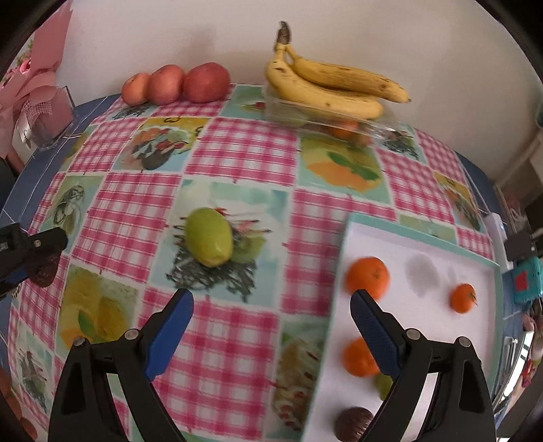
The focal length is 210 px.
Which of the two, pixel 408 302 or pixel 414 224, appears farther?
pixel 414 224

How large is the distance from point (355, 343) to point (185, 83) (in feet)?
1.326

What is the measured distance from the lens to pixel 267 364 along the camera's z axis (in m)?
0.145

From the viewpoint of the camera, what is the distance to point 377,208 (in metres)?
0.211

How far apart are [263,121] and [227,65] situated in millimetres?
175

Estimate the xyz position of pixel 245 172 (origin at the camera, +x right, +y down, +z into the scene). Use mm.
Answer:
(-27, -67, 218)

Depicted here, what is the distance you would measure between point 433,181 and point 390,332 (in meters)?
0.315

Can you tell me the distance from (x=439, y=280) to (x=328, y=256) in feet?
0.494

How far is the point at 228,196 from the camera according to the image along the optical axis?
20.7cm

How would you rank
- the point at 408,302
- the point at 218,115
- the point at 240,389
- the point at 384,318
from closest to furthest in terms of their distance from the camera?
the point at 384,318
the point at 240,389
the point at 408,302
the point at 218,115

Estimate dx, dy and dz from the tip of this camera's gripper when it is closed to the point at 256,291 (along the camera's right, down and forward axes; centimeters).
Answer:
(-1.3, 1.2, 4.2)

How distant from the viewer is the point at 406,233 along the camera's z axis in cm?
17.9

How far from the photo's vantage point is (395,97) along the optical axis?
8.26 inches

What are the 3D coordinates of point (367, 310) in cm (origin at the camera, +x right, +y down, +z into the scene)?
(4.6, 3.7, 8.8)

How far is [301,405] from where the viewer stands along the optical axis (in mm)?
130

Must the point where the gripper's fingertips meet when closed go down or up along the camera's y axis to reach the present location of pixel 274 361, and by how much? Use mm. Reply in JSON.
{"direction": "down", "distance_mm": 67}

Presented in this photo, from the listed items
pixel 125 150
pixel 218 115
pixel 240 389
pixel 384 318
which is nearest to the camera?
pixel 384 318

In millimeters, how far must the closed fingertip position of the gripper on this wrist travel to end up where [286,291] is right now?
48

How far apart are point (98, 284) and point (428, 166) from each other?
50.0 centimetres

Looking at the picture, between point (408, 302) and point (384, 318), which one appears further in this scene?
point (408, 302)

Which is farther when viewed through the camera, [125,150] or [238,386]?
[125,150]

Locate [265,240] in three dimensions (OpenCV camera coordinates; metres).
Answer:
(-0.004, 0.007, 0.192)

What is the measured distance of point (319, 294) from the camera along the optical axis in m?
0.174

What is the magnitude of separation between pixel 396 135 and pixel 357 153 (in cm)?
14.0

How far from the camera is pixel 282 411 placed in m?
0.127

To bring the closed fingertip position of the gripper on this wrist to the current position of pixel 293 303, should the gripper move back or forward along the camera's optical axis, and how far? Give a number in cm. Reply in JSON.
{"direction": "forward", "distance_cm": 4.0}

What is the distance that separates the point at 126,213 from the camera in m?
0.191
